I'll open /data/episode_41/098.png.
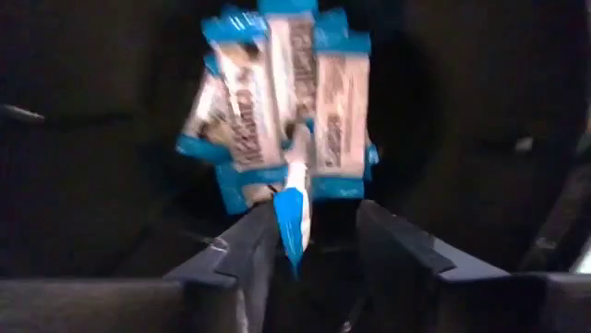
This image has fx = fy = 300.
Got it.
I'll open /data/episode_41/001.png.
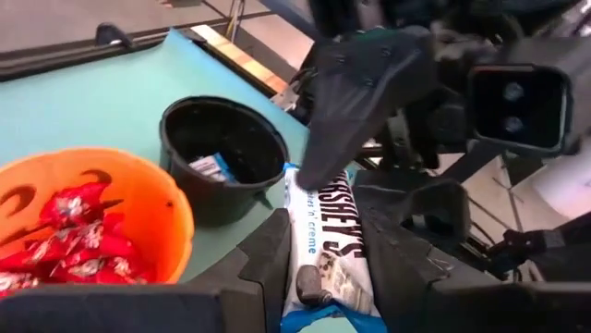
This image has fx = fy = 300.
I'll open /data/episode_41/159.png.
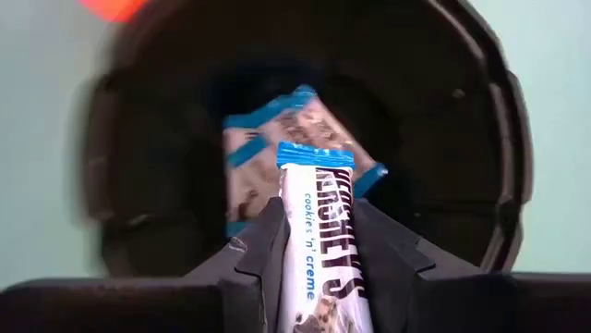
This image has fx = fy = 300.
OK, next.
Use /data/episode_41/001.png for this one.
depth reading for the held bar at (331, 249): 101 mm.
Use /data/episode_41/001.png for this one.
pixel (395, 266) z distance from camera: 76 mm.
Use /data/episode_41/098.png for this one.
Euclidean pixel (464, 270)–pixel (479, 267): 4 mm.
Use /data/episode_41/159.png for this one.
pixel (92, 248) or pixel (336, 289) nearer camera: Pixel (336, 289).
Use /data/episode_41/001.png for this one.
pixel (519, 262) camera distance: 747 mm.
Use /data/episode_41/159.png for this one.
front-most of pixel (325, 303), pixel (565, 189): Pixel (325, 303).
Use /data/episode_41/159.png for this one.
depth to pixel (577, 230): 253 mm.
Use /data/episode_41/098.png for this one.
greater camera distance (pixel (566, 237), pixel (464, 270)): Pixel (566, 237).
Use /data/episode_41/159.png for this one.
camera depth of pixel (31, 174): 246 mm.
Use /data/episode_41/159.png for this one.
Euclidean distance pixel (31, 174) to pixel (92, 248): 80 mm.
